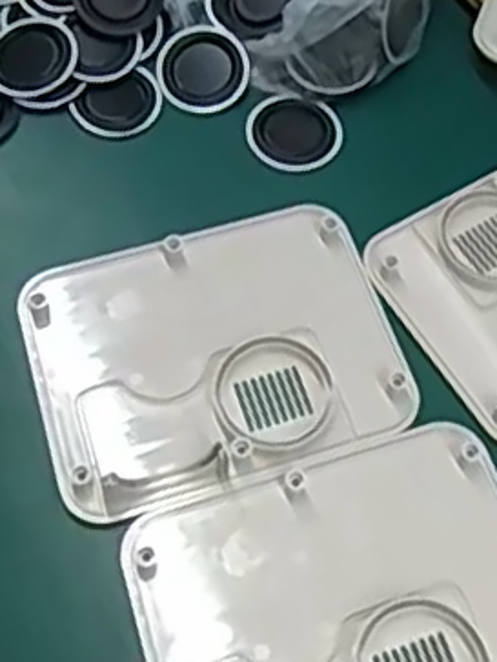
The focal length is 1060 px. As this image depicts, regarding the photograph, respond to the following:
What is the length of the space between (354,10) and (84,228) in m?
0.14

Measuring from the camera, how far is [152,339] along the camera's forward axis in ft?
1.27

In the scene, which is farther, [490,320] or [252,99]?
[252,99]

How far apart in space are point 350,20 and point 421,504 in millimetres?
191

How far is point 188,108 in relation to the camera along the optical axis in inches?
17.13

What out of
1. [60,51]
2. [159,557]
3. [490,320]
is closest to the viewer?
[159,557]

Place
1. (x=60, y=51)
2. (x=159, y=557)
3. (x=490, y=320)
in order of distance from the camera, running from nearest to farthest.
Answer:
(x=159, y=557) → (x=490, y=320) → (x=60, y=51)

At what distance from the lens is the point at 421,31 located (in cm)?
44.6

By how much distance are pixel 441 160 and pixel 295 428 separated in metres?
0.13

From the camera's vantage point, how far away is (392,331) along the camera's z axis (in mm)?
385

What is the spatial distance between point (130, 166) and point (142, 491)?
135mm

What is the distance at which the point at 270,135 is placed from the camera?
1.410 feet

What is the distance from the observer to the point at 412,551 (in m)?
0.35

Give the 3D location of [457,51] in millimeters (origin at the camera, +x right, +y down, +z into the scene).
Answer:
(90, -120, 443)

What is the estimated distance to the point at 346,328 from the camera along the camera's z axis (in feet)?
1.27

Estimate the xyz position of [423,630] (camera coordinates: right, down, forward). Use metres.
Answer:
(0.054, 0.092, 0.342)

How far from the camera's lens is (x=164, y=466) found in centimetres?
36.4

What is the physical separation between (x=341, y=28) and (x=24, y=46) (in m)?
0.13

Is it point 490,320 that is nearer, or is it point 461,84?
point 490,320

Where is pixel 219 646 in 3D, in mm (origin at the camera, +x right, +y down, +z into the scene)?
(-9, 95, 338)

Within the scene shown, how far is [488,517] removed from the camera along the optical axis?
358 mm

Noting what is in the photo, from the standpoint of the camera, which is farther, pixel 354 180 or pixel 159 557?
pixel 354 180

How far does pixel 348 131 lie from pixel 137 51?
0.317 ft
